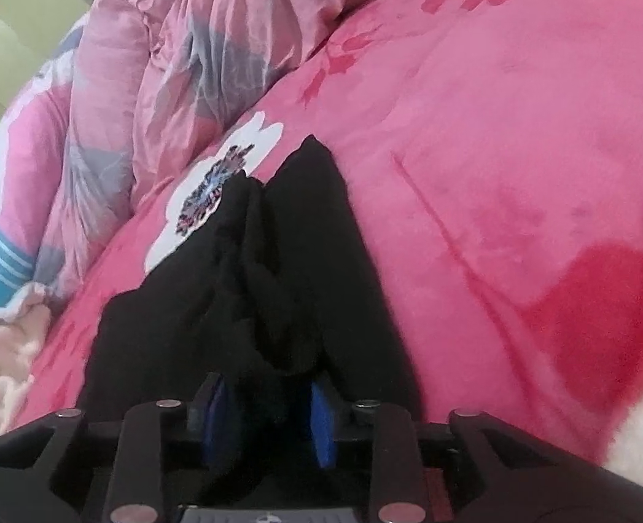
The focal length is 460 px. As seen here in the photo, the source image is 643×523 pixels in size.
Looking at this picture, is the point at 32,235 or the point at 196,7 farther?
the point at 32,235

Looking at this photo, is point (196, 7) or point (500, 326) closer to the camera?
point (500, 326)

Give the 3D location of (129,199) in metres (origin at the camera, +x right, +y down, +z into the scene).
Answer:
(-0.332, -0.111, 0.748)

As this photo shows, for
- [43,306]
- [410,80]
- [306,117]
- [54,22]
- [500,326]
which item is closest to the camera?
[500,326]

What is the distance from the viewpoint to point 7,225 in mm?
734

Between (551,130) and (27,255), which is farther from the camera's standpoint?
(27,255)

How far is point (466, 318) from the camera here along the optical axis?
0.14 metres

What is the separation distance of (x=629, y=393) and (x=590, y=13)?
199mm

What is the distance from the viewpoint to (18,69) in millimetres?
1770

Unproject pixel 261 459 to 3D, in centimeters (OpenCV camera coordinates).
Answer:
(-1.9, 6.6, 14.2)

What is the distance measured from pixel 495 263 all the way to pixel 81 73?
0.83m

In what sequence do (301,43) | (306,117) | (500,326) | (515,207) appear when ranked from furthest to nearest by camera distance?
1. (301,43)
2. (306,117)
3. (515,207)
4. (500,326)

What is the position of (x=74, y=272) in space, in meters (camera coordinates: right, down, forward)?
(-0.435, 0.017, 0.732)

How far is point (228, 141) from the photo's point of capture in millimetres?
592

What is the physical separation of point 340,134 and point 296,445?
0.24 m

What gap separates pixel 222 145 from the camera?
1.962 ft

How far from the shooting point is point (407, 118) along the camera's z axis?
0.26 meters

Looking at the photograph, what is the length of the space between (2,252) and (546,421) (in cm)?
91.3

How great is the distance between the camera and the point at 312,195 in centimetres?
25.1

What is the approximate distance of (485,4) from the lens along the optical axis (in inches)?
11.63

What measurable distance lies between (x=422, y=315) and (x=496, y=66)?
15.7 centimetres

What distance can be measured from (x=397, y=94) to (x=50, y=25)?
2.23 metres

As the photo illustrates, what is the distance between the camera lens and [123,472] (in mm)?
63
